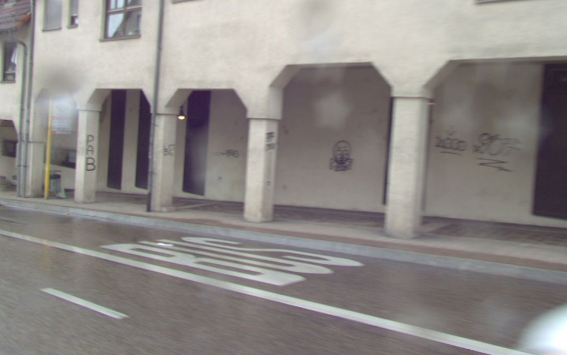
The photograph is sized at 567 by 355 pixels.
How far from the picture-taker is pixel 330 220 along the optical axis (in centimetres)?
1202

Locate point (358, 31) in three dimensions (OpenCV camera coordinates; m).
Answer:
(1.41, -2.68, 9.74)

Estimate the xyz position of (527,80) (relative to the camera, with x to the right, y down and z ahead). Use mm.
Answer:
(4977, -1931, 10756)

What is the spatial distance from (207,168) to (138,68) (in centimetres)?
402

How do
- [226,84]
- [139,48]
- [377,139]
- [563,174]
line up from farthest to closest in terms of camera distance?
1. [139,48]
2. [377,139]
3. [226,84]
4. [563,174]

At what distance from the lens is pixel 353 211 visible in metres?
13.4

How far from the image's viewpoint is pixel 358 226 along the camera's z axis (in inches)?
437

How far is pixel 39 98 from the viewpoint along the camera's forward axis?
17.4 meters

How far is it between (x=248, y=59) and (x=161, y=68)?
2.99 metres

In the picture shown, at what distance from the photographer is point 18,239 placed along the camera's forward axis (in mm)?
17520

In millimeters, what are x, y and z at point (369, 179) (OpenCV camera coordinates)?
(2120, 35, 13097)

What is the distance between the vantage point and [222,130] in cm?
1610

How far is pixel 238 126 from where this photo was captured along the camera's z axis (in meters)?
15.7

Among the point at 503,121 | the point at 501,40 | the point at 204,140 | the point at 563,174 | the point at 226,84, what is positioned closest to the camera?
the point at 501,40

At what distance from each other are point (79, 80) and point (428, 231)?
1129cm

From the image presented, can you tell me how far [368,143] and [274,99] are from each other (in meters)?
3.04

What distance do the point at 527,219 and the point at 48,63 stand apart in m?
14.7

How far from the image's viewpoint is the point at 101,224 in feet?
43.1

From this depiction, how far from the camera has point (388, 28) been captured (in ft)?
30.6

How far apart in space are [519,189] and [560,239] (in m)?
2.04

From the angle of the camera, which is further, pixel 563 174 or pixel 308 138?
pixel 308 138

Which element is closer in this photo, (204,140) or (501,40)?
(501,40)
